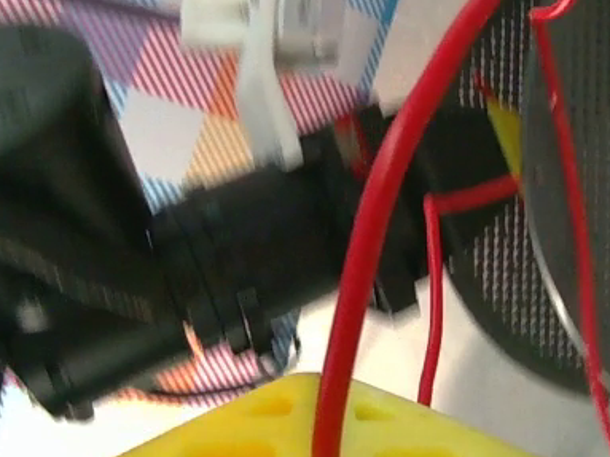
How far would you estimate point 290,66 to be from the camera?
8.60 inches

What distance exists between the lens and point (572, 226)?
0.624ft

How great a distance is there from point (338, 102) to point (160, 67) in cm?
22.1

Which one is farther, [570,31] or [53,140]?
[570,31]

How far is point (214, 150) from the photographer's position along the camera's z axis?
2.346ft

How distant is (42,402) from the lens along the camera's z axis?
0.617 ft

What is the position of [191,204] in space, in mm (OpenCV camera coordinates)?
(-37, -8, 205)

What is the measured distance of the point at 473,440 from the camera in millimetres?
73

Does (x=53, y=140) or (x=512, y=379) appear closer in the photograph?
(x=53, y=140)

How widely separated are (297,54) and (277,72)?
0.041 feet

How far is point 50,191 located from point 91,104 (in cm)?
2.4

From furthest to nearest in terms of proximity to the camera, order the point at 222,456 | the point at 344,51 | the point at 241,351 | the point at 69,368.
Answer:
1. the point at 344,51
2. the point at 241,351
3. the point at 69,368
4. the point at 222,456

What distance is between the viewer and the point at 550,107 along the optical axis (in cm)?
18.9

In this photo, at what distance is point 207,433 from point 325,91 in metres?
0.70

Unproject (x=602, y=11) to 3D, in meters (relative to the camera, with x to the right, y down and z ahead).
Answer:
(0.094, -0.068, 0.190)

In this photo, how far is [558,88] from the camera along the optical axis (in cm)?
18.9

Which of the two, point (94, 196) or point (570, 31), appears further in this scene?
point (570, 31)

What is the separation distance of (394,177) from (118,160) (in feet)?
0.36

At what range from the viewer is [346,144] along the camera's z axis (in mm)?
191

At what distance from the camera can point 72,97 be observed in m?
0.15

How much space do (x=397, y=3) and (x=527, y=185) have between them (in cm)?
57.5

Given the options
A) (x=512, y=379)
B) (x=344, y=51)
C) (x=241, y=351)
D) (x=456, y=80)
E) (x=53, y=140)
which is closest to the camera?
(x=53, y=140)

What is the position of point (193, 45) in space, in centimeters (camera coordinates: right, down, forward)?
(-4.3, -7.1, 23.8)
